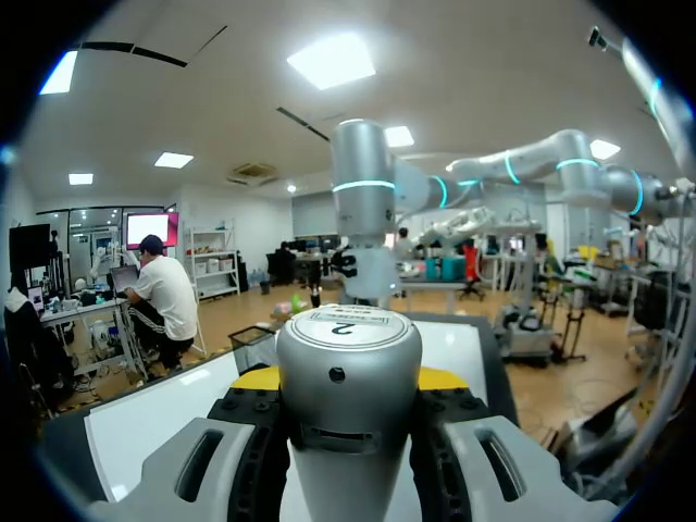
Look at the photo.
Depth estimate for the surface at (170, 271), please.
4 ft
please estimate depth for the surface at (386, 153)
1 ft
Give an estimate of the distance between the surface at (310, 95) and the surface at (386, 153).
8 ft
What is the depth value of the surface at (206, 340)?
7 ft
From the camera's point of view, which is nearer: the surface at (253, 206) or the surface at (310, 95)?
the surface at (310, 95)
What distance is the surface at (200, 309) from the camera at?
11 ft
